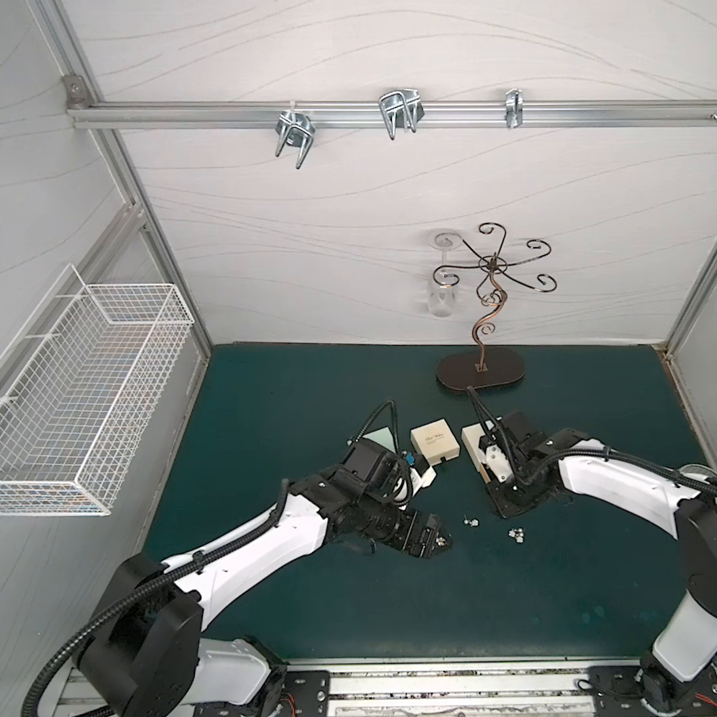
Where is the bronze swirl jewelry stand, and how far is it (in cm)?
(495, 283), 98.8 cm
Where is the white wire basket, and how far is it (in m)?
(119, 348), 0.790 m
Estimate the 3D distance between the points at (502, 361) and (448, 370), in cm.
13.3
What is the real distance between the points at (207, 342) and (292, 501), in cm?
79.4
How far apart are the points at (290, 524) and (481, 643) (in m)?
0.442
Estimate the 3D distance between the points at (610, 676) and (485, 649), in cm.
19.6
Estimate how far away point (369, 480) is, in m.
0.673
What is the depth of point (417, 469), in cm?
76.4
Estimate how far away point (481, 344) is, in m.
1.118
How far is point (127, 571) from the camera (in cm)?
44.1
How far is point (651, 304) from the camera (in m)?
1.179
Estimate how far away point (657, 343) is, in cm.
127.4
